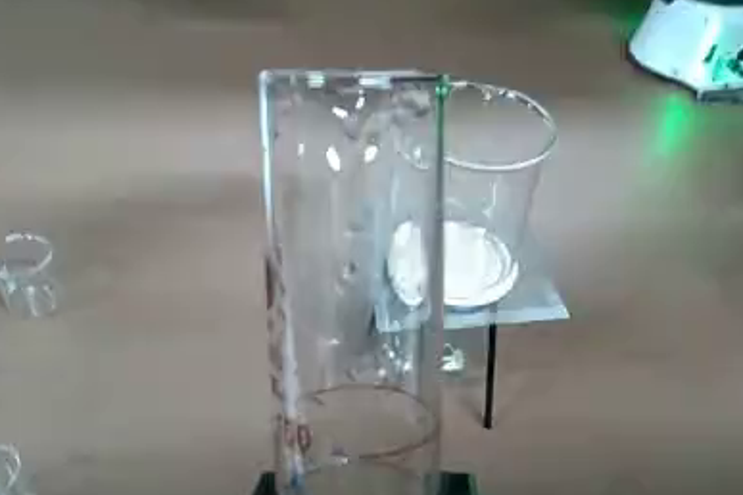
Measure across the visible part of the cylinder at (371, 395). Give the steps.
Real size ≈ 2.8 cm
Endpoints: (275, 395), (438, 395)
Size in the image = 438 - 275 = 163 px
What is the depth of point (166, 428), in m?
0.56
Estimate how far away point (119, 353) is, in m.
0.60
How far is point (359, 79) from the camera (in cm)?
11.4
